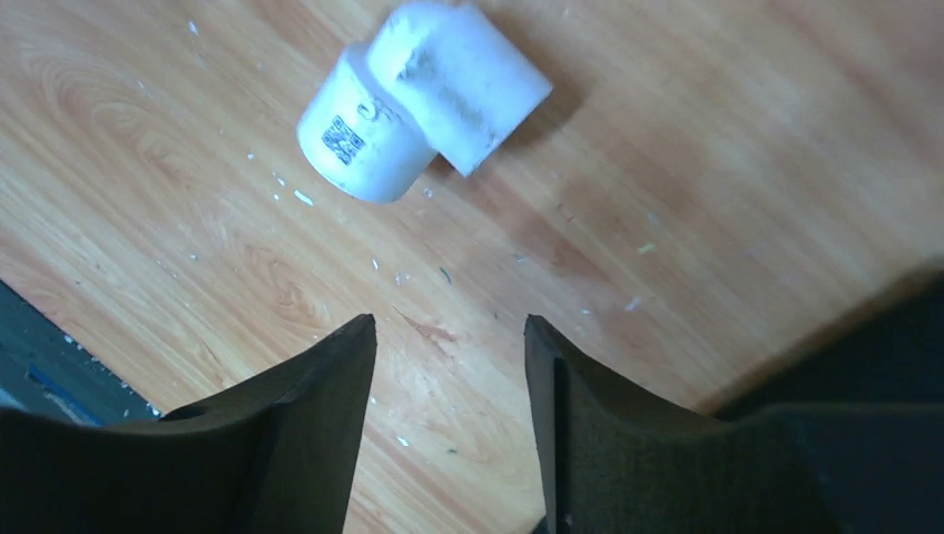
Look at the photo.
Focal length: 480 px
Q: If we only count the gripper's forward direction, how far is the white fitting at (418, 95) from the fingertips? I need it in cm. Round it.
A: The approach depth from the fingertips to the white fitting at (418, 95) is about 3 cm.
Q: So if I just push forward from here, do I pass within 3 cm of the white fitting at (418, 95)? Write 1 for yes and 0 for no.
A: 0
